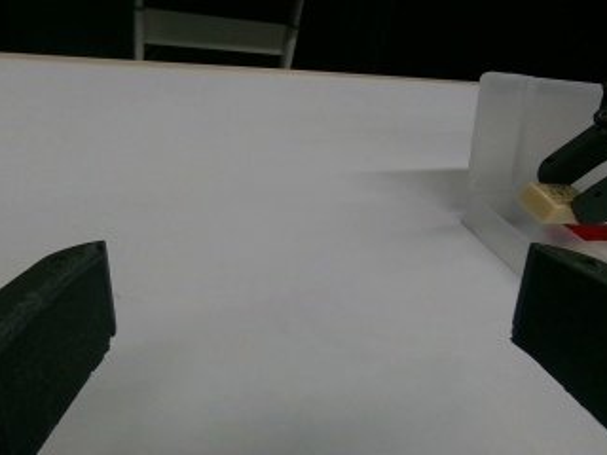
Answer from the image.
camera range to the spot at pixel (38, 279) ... 65 millimetres
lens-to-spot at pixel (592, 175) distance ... 279 millimetres
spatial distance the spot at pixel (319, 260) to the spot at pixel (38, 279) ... 157 millimetres
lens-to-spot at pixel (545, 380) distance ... 181 millimetres
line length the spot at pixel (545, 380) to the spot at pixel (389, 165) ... 184 millimetres
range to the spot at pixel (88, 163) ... 239 millimetres
